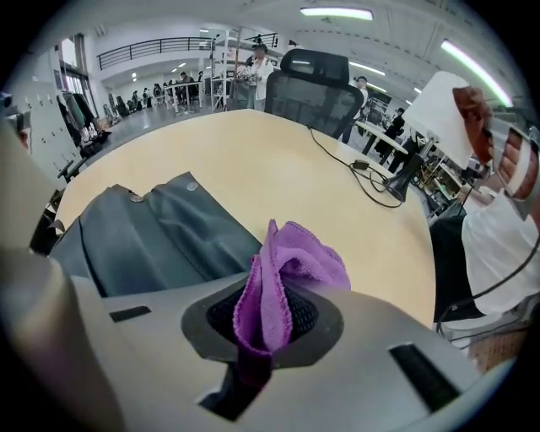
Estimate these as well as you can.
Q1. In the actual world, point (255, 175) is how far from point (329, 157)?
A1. roughly 0.258 meters

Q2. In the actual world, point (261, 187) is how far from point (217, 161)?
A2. roughly 0.125 meters

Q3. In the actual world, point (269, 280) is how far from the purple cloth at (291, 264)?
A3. roughly 0.025 meters

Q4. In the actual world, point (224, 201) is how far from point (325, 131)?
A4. roughly 0.650 meters

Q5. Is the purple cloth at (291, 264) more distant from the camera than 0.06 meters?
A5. yes

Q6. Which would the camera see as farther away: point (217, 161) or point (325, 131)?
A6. point (325, 131)

